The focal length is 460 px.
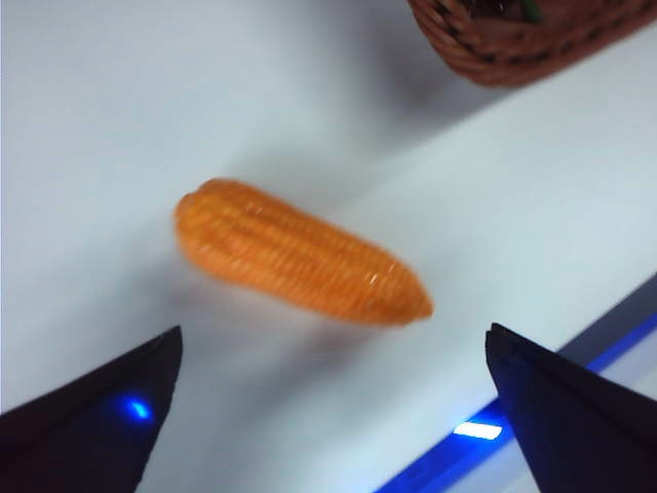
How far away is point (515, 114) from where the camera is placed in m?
0.294

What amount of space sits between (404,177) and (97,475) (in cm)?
23.2

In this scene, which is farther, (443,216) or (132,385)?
(443,216)

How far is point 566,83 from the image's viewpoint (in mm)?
304

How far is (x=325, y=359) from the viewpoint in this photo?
0.254 meters

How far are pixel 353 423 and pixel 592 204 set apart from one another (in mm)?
196

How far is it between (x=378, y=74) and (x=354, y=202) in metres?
0.084

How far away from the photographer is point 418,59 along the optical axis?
29.1 cm

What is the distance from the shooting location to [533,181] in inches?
11.38

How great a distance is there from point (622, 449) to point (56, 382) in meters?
0.255

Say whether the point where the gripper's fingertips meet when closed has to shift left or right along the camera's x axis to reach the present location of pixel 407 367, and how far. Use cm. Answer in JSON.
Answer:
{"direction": "right", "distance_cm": 3.9}

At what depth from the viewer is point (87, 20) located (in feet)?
0.969

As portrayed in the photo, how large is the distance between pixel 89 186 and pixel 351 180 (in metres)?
0.150

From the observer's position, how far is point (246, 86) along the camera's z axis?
29.1 cm

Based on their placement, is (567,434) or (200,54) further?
(200,54)

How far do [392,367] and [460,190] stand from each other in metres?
0.112

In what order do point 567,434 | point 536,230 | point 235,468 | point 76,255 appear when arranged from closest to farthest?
point 567,434 → point 235,468 → point 76,255 → point 536,230

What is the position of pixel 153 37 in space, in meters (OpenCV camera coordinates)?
(-0.115, -0.133, 0.296)

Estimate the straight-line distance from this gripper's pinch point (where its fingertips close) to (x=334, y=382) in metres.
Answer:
0.127

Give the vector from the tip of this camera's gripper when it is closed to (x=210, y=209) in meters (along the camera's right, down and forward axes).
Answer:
(-0.058, -0.045, 0.084)

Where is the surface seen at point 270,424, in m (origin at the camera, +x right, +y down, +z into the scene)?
(-0.034, 0.092, 0.241)

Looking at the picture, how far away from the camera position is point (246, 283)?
0.722ft

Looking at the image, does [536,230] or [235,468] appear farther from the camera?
[536,230]

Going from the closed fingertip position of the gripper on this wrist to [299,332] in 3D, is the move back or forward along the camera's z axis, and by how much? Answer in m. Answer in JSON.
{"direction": "forward", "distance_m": 0.122}

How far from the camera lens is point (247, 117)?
285 mm

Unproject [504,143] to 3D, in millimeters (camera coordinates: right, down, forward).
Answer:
(104, -65, 290)

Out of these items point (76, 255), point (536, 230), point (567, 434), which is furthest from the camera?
point (536, 230)
